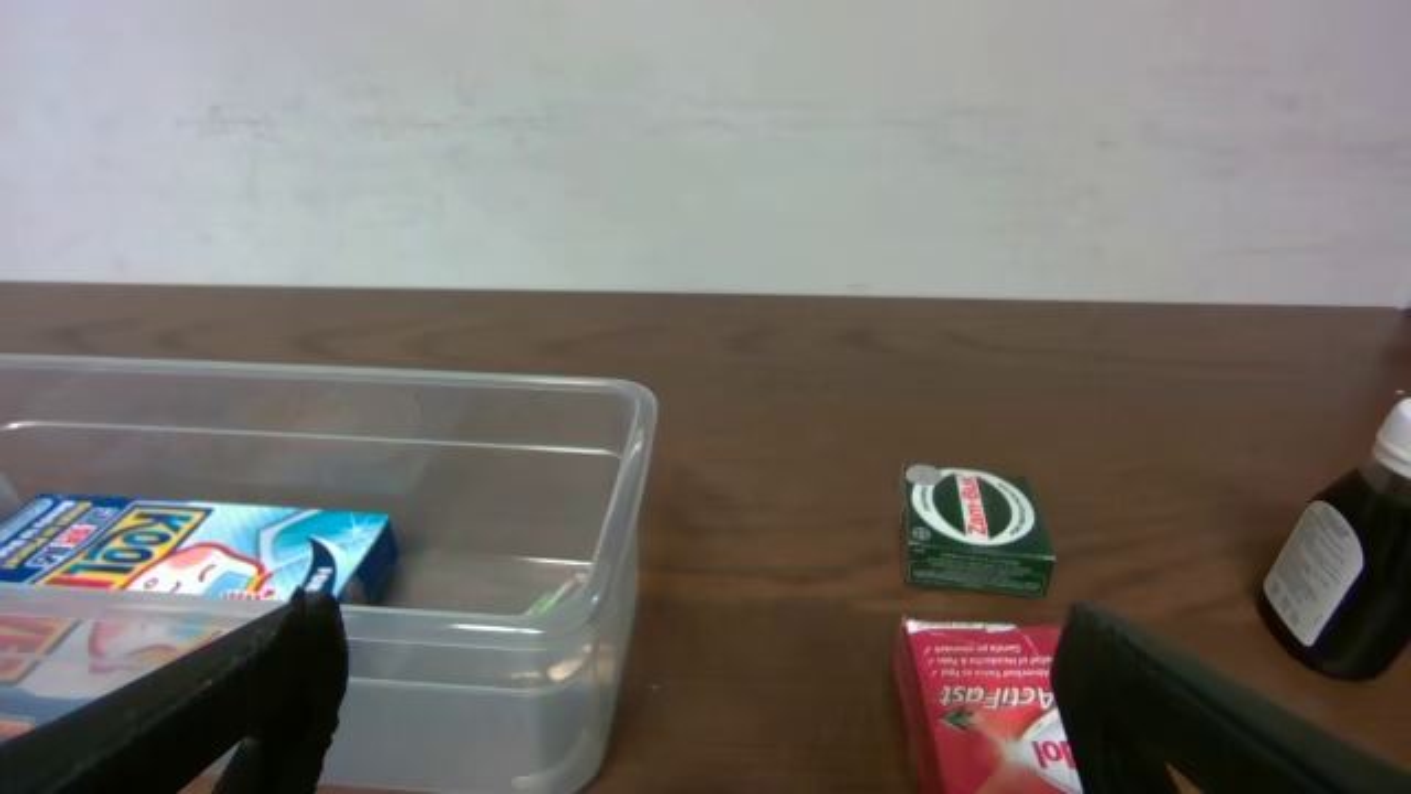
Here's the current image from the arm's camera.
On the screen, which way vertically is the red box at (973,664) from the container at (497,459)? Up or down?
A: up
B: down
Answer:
B
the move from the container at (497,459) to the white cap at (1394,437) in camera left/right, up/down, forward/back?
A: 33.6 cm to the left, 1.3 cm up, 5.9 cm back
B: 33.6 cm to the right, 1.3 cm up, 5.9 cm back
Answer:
B
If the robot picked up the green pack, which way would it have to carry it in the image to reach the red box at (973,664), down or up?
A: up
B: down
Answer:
B
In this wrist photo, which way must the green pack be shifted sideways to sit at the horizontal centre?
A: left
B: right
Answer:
A
